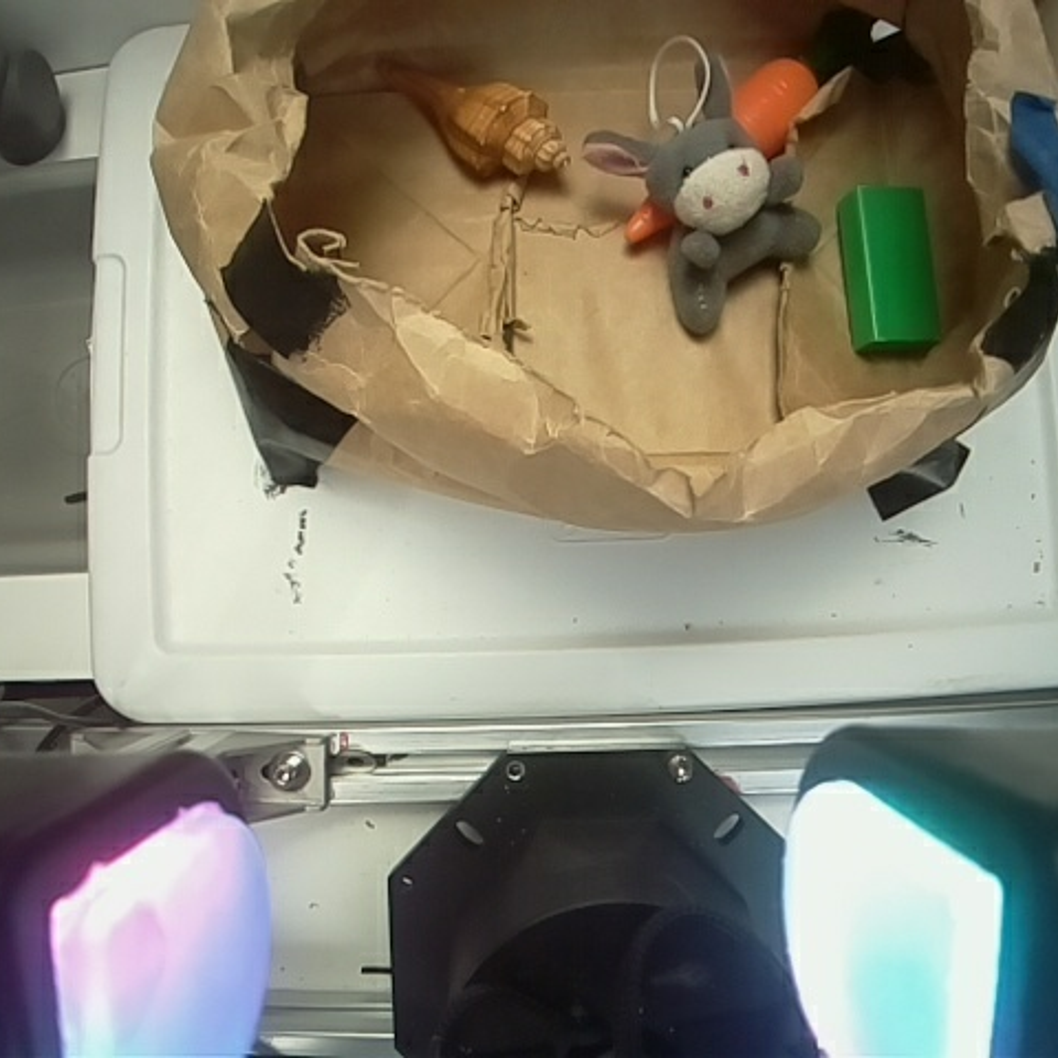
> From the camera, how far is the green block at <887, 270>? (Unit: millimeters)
The camera is 262 millimeters from the green block at <887, 270>.
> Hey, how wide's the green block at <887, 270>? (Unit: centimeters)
Best guess: 3.4 centimeters.
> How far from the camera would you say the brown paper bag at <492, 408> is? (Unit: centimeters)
Close to 16.0 centimeters.
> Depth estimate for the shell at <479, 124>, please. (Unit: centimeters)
The shell at <479, 124> sits about 26.0 centimeters away.
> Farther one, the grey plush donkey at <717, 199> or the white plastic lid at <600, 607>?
The white plastic lid is further away.
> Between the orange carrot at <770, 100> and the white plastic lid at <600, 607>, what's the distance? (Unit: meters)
0.198 meters
